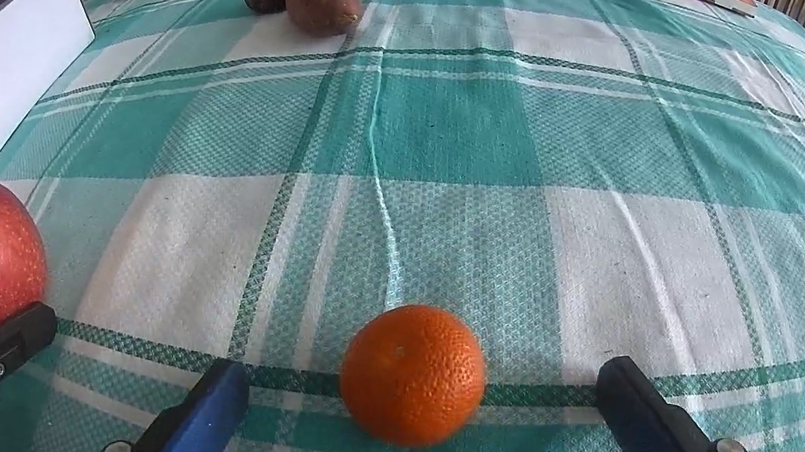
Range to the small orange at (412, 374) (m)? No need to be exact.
0.08
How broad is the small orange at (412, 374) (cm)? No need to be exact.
3
